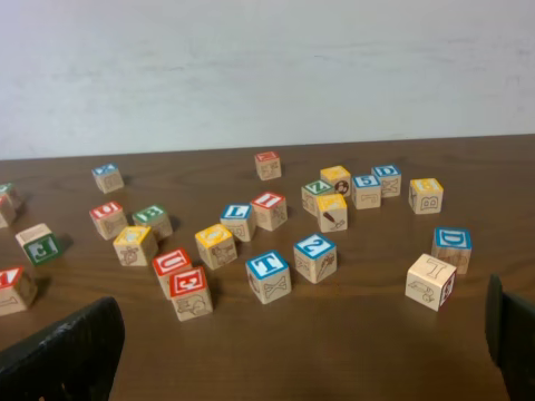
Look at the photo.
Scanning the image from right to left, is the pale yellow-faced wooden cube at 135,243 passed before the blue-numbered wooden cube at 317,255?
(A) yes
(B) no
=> B
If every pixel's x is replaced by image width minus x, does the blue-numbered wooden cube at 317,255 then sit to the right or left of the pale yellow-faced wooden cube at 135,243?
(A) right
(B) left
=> B
